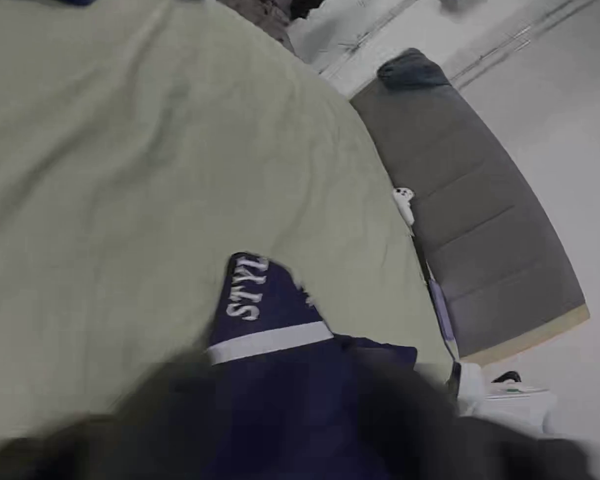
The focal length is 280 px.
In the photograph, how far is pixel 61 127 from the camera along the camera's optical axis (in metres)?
0.178

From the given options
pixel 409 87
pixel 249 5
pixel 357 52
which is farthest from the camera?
pixel 249 5

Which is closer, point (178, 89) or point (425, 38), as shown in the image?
point (178, 89)

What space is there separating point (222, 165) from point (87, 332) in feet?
0.783

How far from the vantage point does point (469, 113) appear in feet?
2.435

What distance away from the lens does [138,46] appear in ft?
0.979

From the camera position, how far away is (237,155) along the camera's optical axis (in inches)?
13.85

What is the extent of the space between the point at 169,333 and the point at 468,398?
0.930 feet

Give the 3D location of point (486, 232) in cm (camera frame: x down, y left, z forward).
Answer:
(-1.8, -50.5, 65.3)

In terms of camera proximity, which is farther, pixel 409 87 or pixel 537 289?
pixel 409 87

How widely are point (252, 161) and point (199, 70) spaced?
7.72 inches

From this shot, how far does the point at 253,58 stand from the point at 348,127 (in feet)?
1.231

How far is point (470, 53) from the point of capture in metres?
1.436

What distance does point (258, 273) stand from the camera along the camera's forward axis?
26.6cm

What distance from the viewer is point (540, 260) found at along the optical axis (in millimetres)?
533

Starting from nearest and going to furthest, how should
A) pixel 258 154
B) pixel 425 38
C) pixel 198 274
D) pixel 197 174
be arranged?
pixel 198 274, pixel 197 174, pixel 258 154, pixel 425 38

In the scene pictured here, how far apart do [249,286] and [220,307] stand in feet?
0.111

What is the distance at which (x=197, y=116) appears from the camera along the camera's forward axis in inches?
12.93

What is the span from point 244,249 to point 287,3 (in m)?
3.042

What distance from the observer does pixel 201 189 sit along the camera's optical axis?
28.1 centimetres

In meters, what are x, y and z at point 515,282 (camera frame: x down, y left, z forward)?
(0.108, -0.549, 0.571)

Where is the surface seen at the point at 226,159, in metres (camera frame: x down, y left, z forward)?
(-0.100, 0.092, 0.331)

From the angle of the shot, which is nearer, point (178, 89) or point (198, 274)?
point (198, 274)
